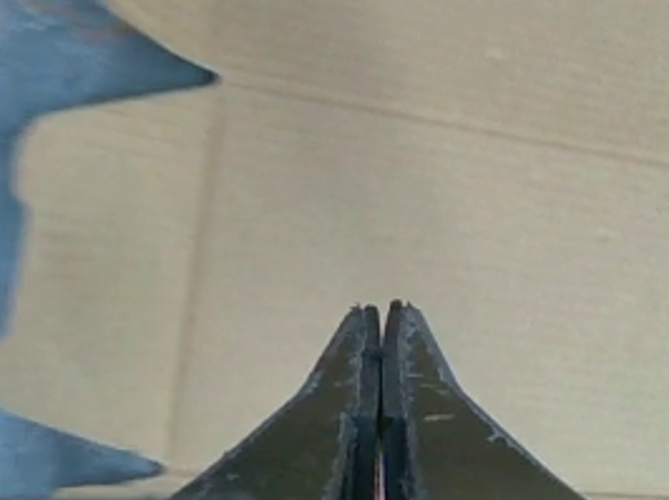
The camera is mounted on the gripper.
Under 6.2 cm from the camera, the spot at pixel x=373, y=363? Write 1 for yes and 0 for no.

0

